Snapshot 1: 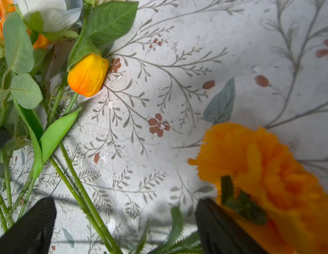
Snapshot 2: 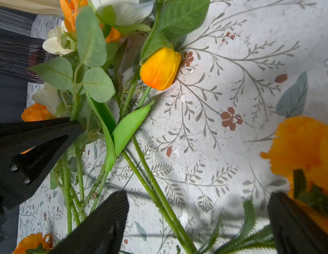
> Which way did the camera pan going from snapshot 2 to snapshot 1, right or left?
right
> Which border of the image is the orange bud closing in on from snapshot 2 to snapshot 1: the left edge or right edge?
left edge
